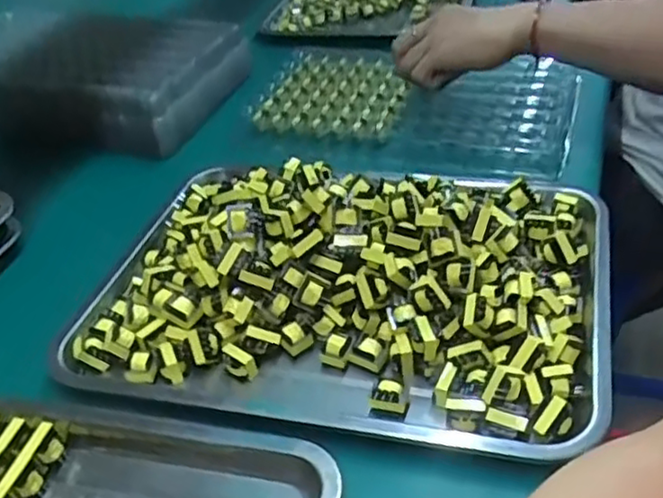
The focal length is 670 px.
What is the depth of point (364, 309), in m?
0.489
